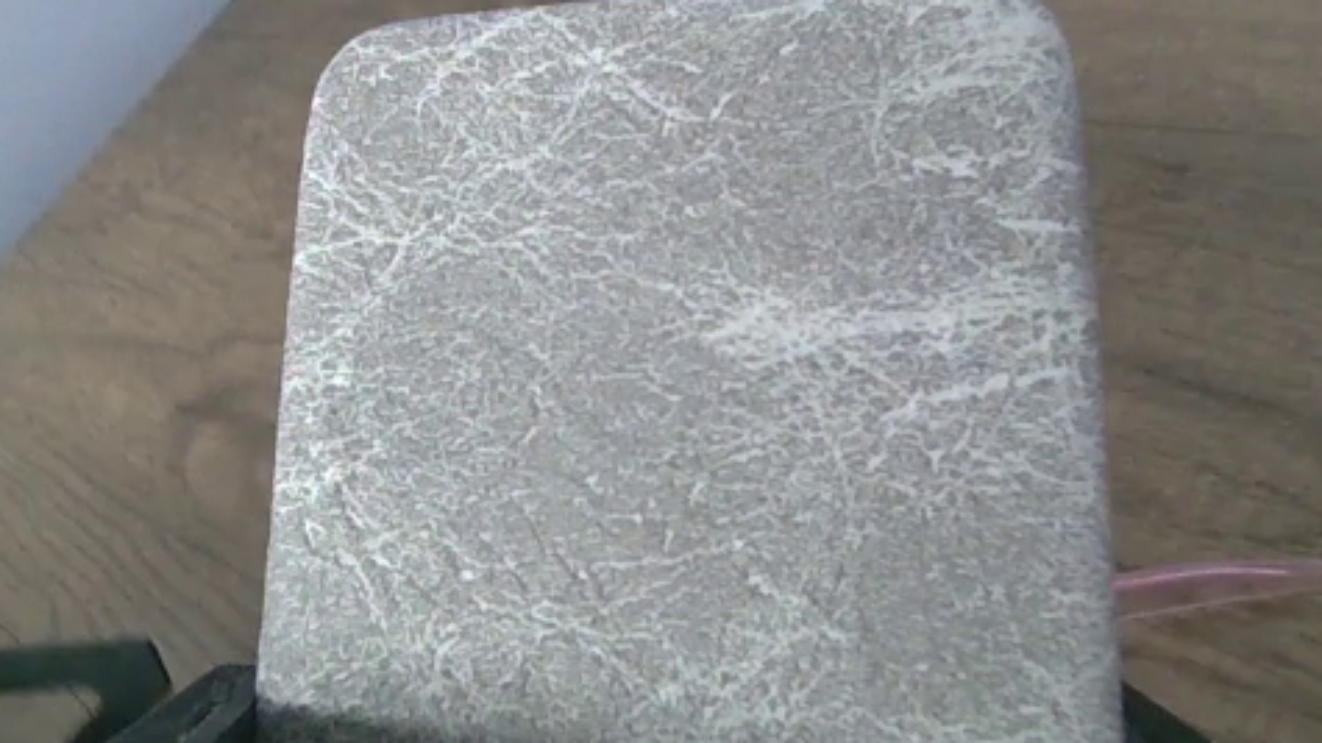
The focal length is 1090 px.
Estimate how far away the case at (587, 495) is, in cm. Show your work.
Physical size ≈ 6.4 cm
Endpoints: (274, 495), (1106, 495)
Size in the image = 1106 − 274 = 832 px
Depth = focal length × physical size / size in the image = 1090 × 6.4 / 832 = 8.4 cm
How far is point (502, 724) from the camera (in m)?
0.08
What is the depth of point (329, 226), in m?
0.09
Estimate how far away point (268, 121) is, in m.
0.51
